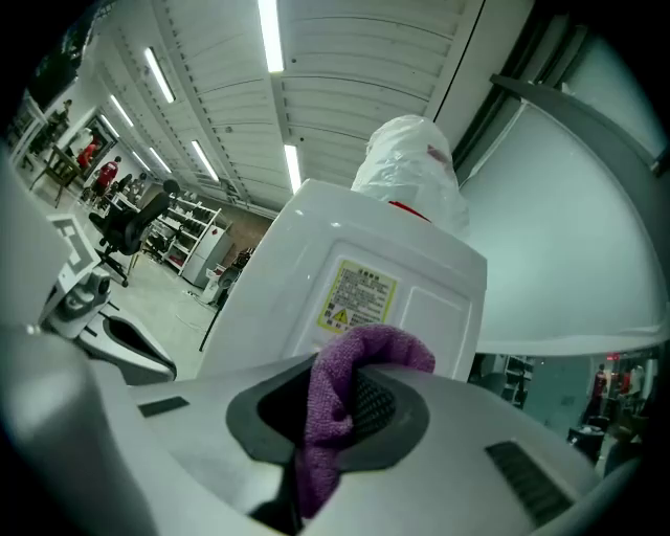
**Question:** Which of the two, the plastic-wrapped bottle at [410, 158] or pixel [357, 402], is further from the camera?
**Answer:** The plastic-wrapped bottle at [410, 158]

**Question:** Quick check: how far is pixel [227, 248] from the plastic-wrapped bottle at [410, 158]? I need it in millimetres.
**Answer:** ~4388 mm

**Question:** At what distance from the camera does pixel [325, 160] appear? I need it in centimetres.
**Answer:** ~221.6 cm

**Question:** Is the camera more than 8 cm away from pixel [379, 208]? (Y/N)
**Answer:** Y

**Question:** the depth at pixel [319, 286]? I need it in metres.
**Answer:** ~0.145 m

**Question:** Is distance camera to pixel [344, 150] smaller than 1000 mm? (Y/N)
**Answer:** N

